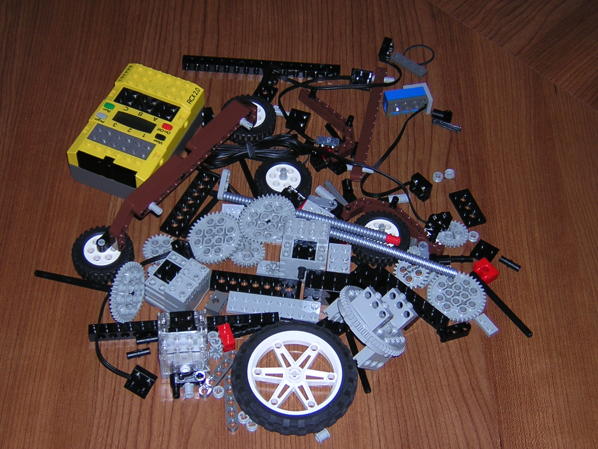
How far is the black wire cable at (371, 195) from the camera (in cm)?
80.3
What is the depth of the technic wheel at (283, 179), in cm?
79.8
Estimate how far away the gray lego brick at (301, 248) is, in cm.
75.1
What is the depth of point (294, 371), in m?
0.70
